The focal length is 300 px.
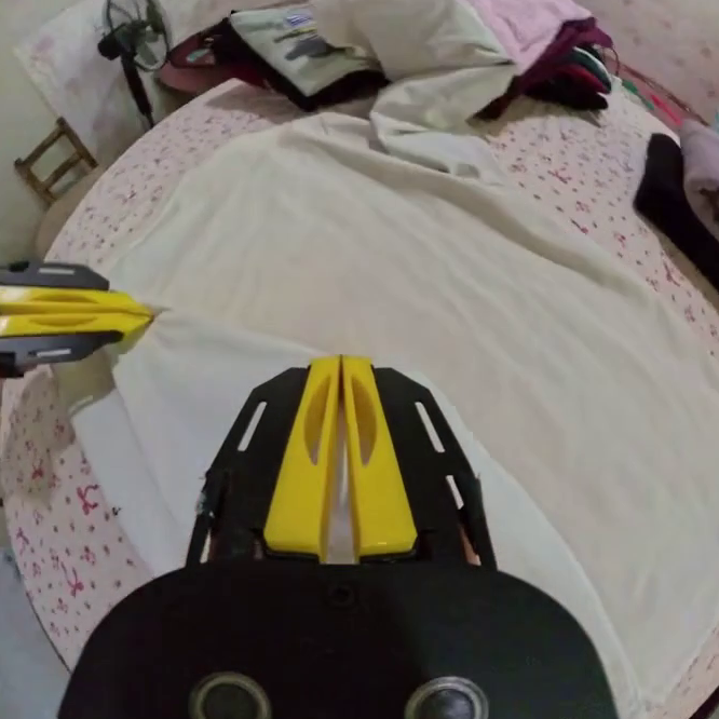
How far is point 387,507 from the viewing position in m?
0.066

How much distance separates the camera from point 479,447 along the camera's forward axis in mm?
148

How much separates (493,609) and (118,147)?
1.661 meters

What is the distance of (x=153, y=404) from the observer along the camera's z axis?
0.165 meters

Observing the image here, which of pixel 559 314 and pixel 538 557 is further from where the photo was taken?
pixel 559 314

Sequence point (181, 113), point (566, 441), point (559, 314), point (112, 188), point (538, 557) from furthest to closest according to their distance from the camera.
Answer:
point (181, 113), point (112, 188), point (559, 314), point (566, 441), point (538, 557)

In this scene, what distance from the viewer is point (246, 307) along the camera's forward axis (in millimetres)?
192

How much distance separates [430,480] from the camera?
2.84 inches

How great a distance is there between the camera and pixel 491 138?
253 millimetres

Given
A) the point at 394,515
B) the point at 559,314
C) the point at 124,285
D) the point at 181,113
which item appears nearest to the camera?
the point at 394,515

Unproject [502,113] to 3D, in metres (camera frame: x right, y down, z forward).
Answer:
(0.180, -0.296, 0.275)

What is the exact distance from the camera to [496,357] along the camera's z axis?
167mm

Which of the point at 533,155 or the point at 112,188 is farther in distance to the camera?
the point at 112,188

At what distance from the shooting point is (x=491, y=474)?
14.1cm

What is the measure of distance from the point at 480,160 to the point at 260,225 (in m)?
0.190

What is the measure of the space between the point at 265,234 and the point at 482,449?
0.208 m

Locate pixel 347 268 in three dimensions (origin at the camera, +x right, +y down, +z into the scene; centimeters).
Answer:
(-0.8, -6.1, 19.6)

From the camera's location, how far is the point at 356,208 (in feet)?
0.701

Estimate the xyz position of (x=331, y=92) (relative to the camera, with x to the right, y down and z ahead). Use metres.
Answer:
(-0.025, -0.304, 0.265)

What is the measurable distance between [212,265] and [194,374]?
91 mm

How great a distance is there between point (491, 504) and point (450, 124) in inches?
12.31

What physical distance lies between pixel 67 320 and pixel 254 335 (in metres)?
0.134

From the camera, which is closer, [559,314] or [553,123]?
[559,314]
